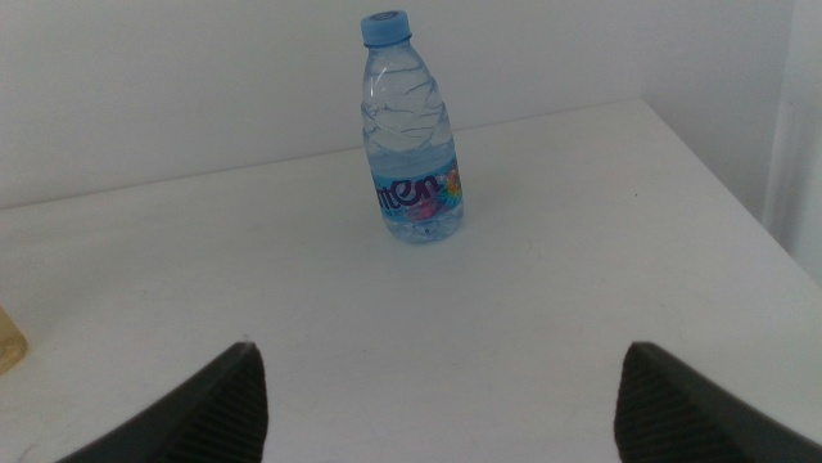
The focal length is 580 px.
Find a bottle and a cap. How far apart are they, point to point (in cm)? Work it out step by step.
Bottle: at (406, 127), depth ~ 40.7 cm
Cap: at (387, 30), depth ~ 37.8 cm
Gap in the image plane ~ 5.9 cm
Depth gap = 40.7 - 37.8 = 2.9 cm
Distance = sqrt(gap in the image plane**2 + depth gap**2) = sqrt(5.9**2 + 2.9**2) = 6.6 cm
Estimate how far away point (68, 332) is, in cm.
44.0
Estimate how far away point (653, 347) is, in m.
0.112
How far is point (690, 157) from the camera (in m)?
0.506
